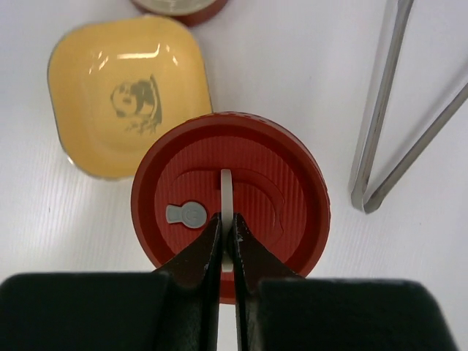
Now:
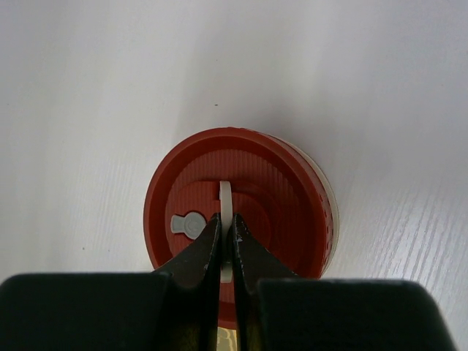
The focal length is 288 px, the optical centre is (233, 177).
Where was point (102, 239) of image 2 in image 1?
[23, 19]
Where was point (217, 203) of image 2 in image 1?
moved
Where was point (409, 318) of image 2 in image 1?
on the gripper
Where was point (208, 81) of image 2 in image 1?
out of view
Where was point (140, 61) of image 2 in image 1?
out of view
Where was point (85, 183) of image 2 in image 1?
out of view
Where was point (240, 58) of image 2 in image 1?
out of view
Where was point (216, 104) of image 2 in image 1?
out of view
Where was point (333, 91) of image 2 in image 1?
out of view
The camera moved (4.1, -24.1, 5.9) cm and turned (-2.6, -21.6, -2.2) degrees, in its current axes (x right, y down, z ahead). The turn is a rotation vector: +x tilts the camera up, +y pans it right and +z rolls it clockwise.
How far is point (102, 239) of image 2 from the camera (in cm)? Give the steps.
Match in image 1: (23, 19)
Lens distortion: small
With the camera's turn undone = (23, 19) rotated by (2.6, 21.6, 2.2) degrees = (161, 25)
Shift in y = 25 - 239 = -214 px
Pixels from centre = 25 - 177 = -152 px
Depth = (focal length × move down - pixels from centre × move ahead) / shift = (288 × (-24.1) - (-152) × 5.9) / (-214) = (-6940.8 - (-896.8)) / (-214) = -6044 / (-214) = 28.2 cm
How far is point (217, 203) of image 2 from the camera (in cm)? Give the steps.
Match in image 1: it moved, so can't triangulate
Depth ≈ 15.4 cm
